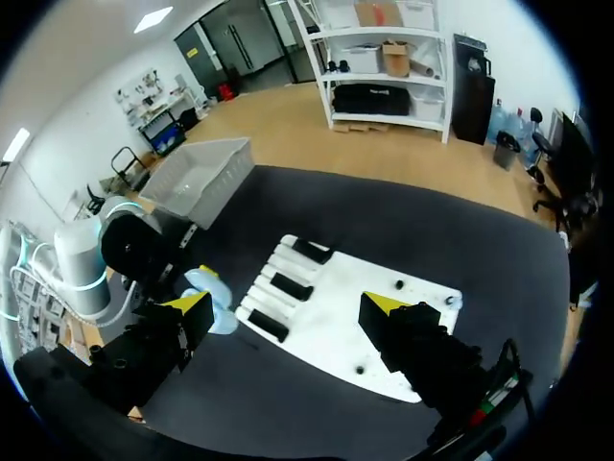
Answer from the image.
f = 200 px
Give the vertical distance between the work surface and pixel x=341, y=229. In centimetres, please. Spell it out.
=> Zero centimetres
